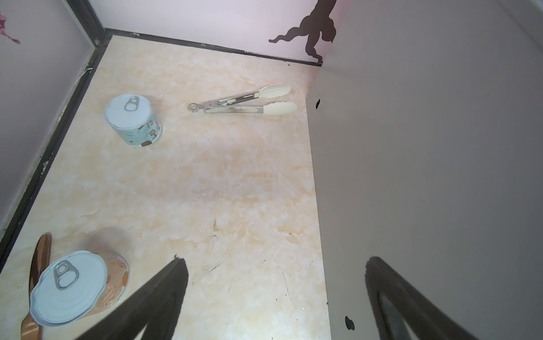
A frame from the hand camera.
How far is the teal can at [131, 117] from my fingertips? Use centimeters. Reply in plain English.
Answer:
Straight-line range from the fingertips to the teal can at [131, 117]: 37.6 cm.
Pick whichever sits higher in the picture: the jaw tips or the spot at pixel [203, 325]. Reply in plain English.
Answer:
The jaw tips are higher in the picture.
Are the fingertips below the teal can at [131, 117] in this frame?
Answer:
Yes.
